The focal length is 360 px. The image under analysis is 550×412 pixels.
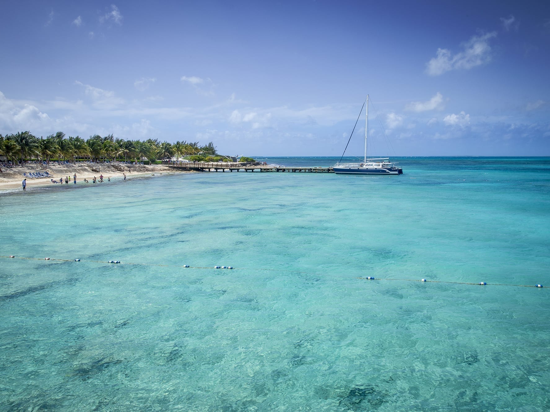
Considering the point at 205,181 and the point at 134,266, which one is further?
the point at 205,181

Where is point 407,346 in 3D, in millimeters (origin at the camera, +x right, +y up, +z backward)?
(2916, -3091, -7749)

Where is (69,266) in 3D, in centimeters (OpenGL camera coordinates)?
(-754, -222, -1332)

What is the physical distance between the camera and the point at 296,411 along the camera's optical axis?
5893 mm

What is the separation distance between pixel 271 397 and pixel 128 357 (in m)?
3.09

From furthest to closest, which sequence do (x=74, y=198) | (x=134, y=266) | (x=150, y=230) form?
(x=74, y=198) → (x=150, y=230) → (x=134, y=266)

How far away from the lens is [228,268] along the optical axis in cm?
1323

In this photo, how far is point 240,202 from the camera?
1303 inches

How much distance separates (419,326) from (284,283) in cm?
452

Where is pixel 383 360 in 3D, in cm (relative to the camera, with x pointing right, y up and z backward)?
(224, -318, -726)

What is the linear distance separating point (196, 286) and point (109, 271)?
3670mm

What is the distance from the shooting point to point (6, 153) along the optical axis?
59.6 m

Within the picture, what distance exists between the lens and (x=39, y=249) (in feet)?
51.7

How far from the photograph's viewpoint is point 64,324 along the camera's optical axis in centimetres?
870

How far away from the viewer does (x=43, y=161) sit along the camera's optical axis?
7651cm

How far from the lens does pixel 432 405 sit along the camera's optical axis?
5.90 metres

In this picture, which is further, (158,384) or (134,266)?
(134,266)

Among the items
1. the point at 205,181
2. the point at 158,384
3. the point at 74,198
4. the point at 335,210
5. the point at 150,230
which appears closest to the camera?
the point at 158,384

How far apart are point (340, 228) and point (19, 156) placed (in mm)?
70578

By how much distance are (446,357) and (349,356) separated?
1981 millimetres

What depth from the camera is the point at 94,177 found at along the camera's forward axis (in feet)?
200

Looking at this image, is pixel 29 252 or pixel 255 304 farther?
pixel 29 252

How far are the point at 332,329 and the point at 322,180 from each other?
188 feet
